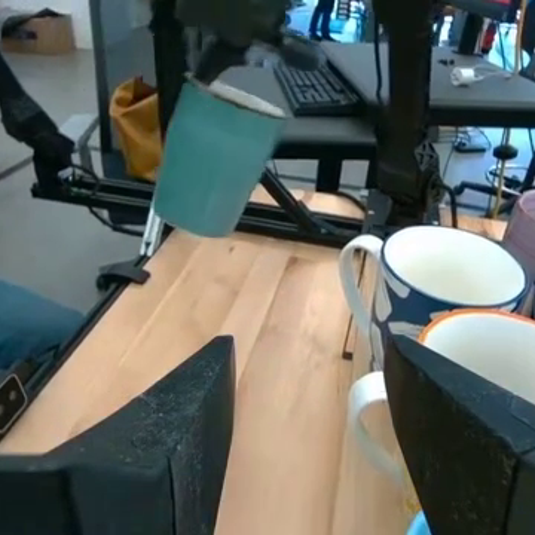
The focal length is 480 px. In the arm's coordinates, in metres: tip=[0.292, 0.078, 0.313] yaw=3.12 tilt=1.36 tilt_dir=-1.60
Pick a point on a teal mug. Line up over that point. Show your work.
Teal mug: at (219, 161)
Going straight down, the gripper lands: below the picture
Error right in the picture: about -0.049 m
Error up in the picture: about 0.299 m
Picture right, in the arm's axes = (cos(yaw), sin(yaw)) = (cos(3.12), sin(3.12)) = (-1.000, 0.022)
Picture up, in the arm's axes = (-sin(yaw), cos(yaw)) = (-0.022, -1.000)
Move = error right * picture right + error up * picture up = -0.049 * (-1.000, 0.022) + 0.299 * (-0.022, -1.000) = (0.042, -0.300) m
New position = tip + move = (0.292, 0.078) + (0.042, -0.300) = (0.334, -0.222) m
Length of the move = sqrt(0.042^2 + (-0.300)^2) = 0.303 m
Lined up before moving (within 0.02 m)? 0.303 >= 0.02, so no
